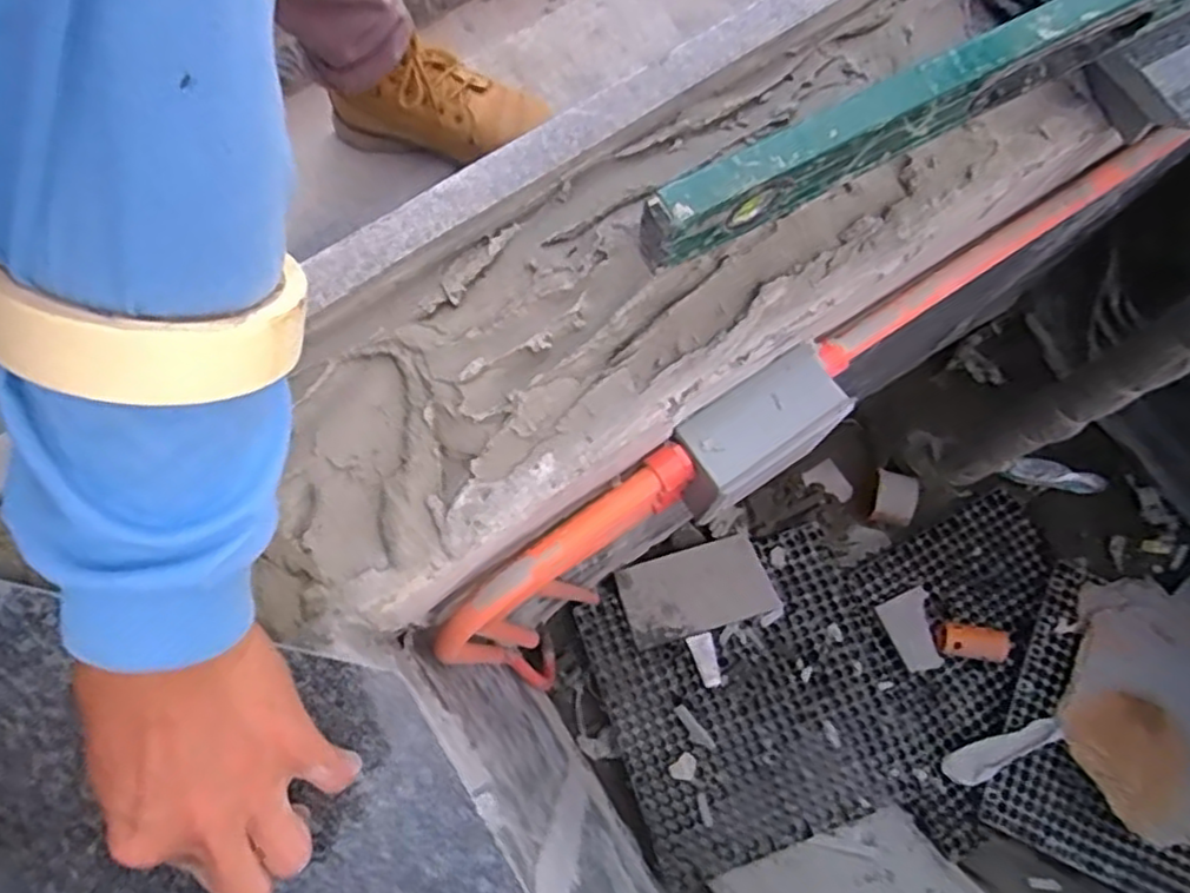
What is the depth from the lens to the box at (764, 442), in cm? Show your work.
Opposite edges: (683, 499), (843, 390)
Actual span parallel to the image plane: about 14.1 cm
Apparent span = sqrt((843 - 683)^2 + (499 - 390)^2) = 194 px
Focal length: about 790 px
Distance from the camera = focal length * actual span / apparent span = 790 * 14.1 / 194 = 57.4 cm
